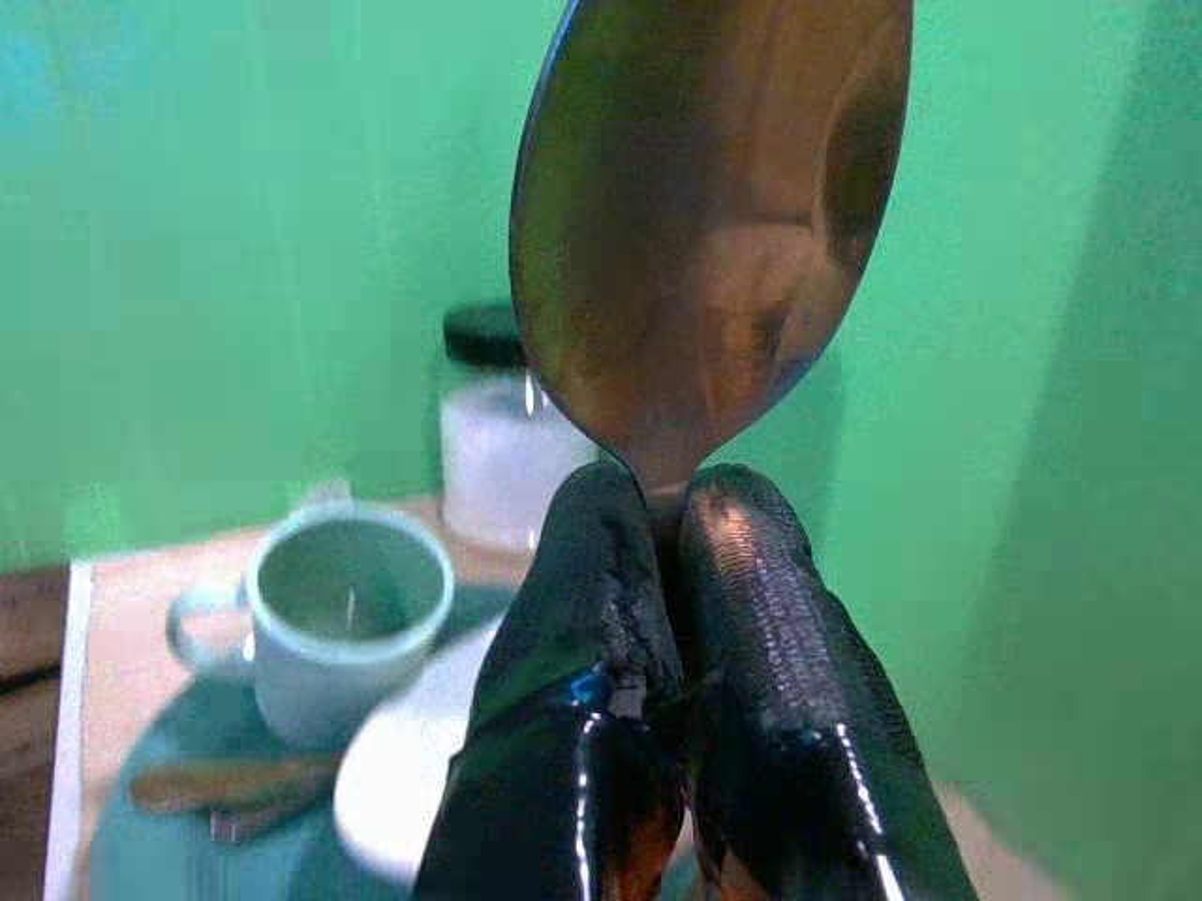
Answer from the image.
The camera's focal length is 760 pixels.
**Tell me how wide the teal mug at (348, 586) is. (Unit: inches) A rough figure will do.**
Around 3 in

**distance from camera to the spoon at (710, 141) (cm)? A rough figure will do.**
Around 8 cm

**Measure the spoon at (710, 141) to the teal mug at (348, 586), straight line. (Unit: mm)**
Around 286 mm

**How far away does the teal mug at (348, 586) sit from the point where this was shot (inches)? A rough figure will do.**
Around 13 in

